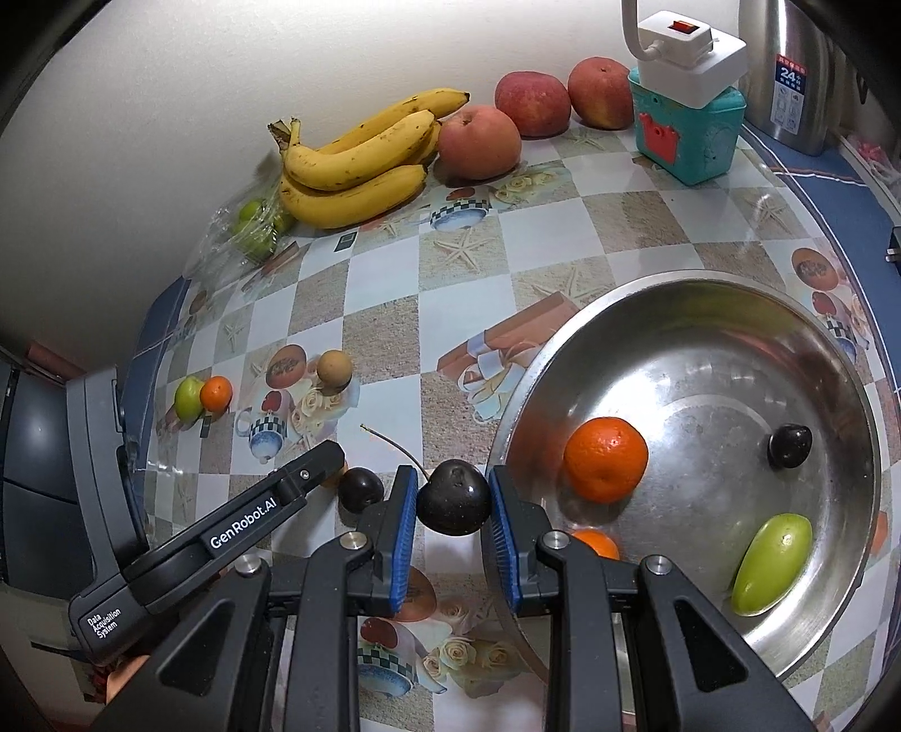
(1) I need to know which is nearer the camera, the green fruit at (x=189, y=407) or the steel bowl at (x=705, y=359).
Solution: The steel bowl.
(2) Planning a pinch grasp: is the dark cherry at (x=455, y=499) narrower than the 0.011 m finger gap?
Solution: No.
